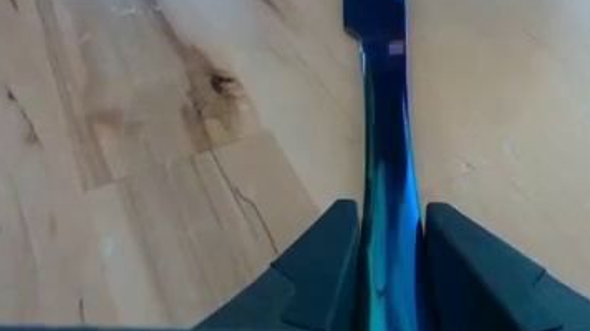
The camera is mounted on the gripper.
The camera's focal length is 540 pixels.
Find the depth of the spot at (527, 83). Measure in millimeters.
=> 124 millimetres
What's the depth to the spot at (446, 121)? Measure in millimeters.
=> 116 millimetres
From the camera, how far is the spot at (116, 275)? Measure in millimeters.
=> 94 millimetres
